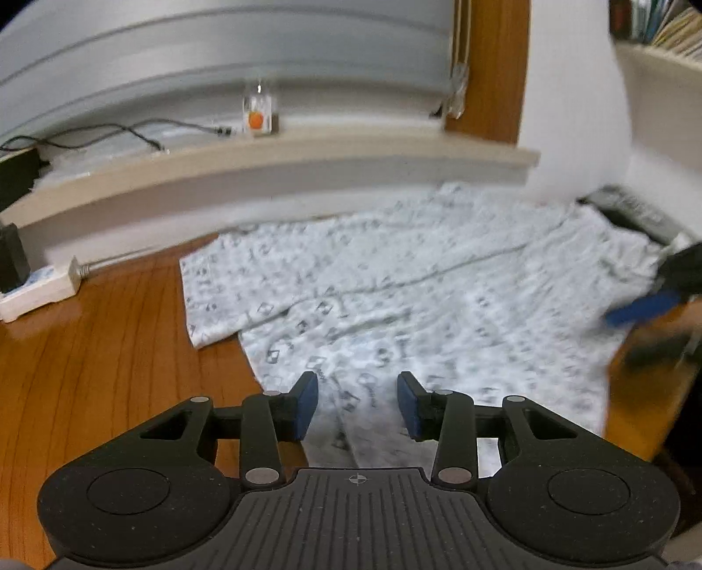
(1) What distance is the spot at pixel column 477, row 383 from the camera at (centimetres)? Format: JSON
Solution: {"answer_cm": 19.4}
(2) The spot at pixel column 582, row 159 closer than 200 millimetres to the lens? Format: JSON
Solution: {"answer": false}
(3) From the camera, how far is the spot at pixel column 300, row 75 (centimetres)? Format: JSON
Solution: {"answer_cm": 35.5}
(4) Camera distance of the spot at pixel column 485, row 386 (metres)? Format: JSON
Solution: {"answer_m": 0.192}
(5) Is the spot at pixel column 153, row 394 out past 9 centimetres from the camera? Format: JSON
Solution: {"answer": true}
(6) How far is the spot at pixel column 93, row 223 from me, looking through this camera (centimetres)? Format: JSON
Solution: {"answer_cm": 29.2}
